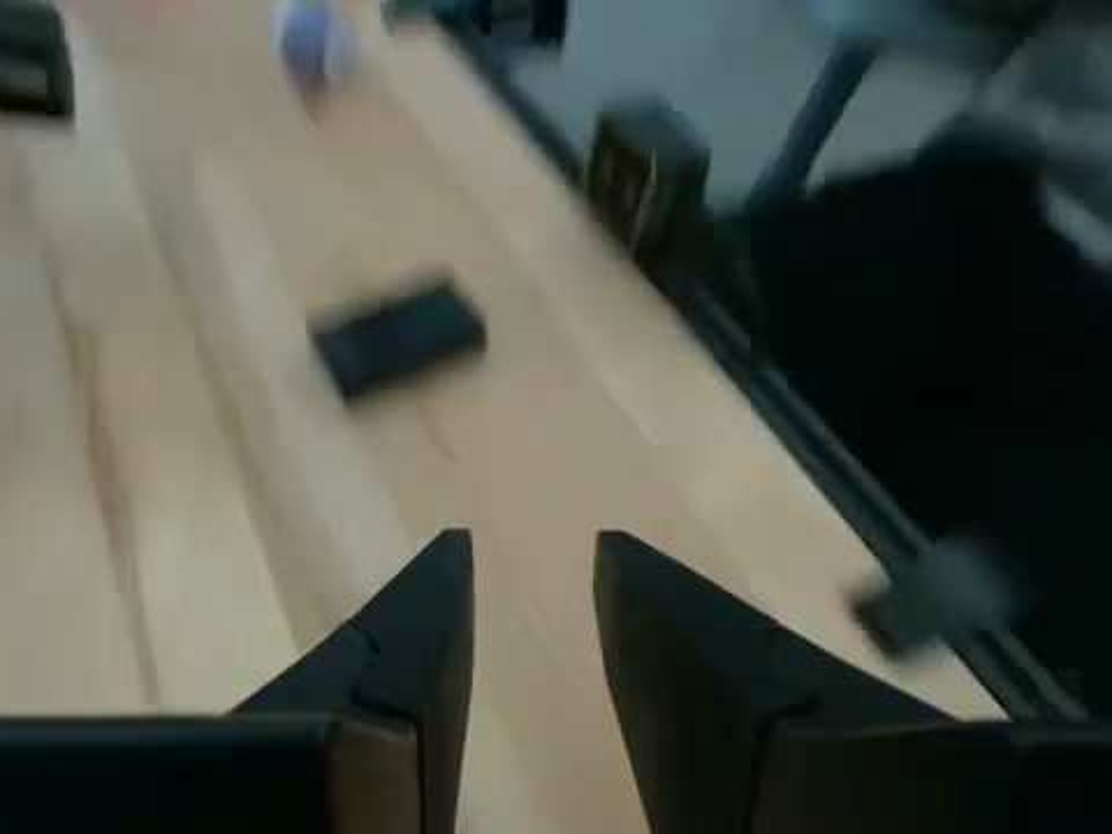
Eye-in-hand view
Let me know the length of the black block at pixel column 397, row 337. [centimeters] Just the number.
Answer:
6.2
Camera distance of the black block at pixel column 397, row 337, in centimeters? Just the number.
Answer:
28.4
